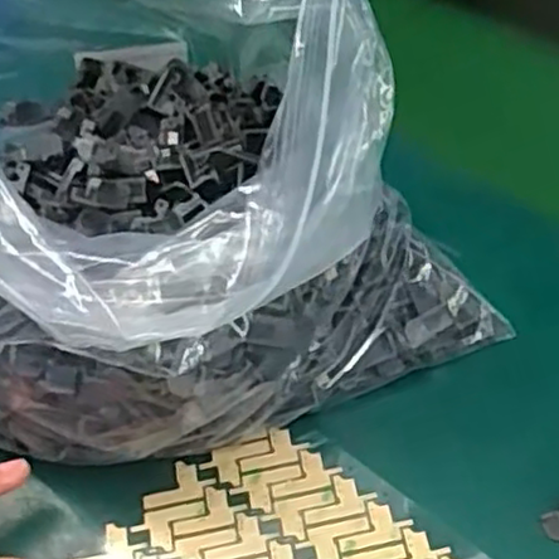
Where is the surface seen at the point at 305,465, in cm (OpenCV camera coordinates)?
(1.0, 7.0, 30.7)

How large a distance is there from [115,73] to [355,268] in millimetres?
156

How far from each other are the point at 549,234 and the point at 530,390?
8.5cm

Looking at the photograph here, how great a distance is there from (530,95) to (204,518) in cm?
29.0

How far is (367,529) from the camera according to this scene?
0.286 meters

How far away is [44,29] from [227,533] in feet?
0.694

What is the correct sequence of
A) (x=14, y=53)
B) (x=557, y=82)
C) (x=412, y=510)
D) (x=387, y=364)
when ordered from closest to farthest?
1. (x=412, y=510)
2. (x=387, y=364)
3. (x=14, y=53)
4. (x=557, y=82)

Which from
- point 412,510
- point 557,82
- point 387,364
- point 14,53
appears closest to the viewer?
point 412,510

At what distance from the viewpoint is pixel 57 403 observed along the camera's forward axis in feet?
0.886

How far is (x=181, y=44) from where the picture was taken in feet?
1.288

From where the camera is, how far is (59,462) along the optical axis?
310mm

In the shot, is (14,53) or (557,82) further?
(557,82)

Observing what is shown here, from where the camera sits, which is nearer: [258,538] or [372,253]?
[258,538]

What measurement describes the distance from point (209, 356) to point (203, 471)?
0.058 meters

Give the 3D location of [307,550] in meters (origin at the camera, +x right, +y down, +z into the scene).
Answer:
(0.010, 0.095, 0.283)

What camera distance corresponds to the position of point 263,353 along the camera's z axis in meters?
0.283

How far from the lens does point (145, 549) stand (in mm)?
292

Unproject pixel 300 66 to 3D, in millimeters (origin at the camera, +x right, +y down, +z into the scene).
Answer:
(6, -57, 230)

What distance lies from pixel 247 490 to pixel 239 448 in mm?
17

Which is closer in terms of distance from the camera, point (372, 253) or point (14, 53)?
point (372, 253)

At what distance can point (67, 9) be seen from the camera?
34.8 cm

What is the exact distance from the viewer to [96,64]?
1.273 feet

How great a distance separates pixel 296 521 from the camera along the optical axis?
292 millimetres
